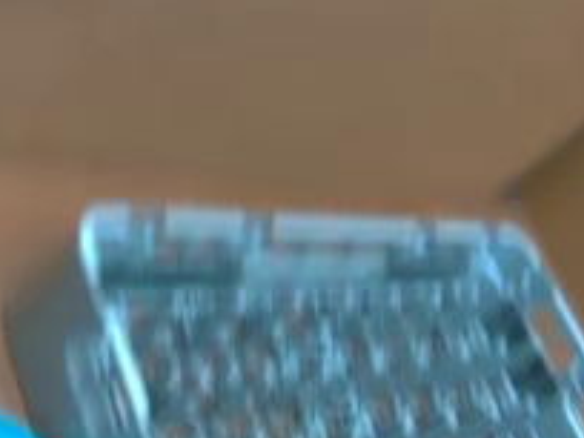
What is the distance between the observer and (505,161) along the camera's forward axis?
1.004m

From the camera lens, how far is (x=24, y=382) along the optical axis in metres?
0.584

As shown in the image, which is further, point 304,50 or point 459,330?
point 459,330

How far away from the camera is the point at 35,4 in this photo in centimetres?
56.5

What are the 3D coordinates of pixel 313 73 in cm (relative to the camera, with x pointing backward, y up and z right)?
(-73.5, 11.3, 1.5)

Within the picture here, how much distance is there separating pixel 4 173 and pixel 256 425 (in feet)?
0.860

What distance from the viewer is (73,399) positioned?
0.550 metres

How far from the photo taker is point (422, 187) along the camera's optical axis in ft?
3.213

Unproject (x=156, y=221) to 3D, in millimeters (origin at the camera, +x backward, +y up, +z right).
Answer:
(-591, -2, -87)

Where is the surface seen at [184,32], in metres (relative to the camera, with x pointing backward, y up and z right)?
(-0.639, 0.127, -0.074)

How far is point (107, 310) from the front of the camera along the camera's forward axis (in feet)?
1.750

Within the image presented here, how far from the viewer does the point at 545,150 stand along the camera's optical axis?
1.017 metres

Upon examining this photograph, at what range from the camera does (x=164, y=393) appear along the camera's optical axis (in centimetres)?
60.2

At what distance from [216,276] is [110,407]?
0.171 metres

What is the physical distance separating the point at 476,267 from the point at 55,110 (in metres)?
0.416

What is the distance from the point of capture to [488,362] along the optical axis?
2.746 ft

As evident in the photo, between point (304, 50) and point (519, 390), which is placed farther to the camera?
point (519, 390)

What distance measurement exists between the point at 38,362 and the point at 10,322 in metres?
0.042

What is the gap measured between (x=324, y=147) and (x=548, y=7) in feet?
0.718

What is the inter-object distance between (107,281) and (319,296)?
208mm
